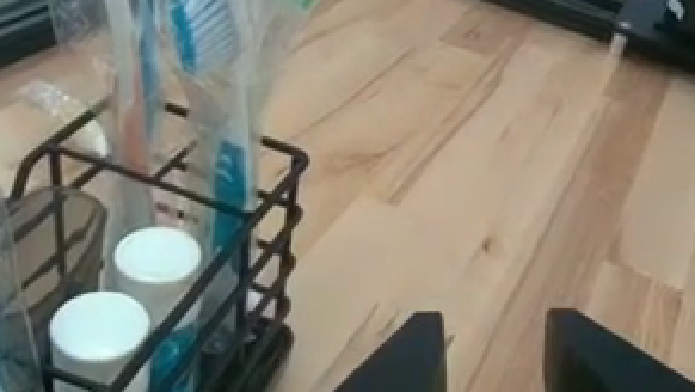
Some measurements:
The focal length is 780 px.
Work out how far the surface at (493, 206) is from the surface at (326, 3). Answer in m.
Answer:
0.268 metres.
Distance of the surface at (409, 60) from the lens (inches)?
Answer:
21.9 inches.
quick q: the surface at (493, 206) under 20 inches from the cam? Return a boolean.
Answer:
True
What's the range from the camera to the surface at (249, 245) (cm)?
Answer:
24.3 centimetres.
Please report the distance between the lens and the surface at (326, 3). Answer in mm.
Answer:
619 millimetres.
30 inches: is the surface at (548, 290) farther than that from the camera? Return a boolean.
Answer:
False
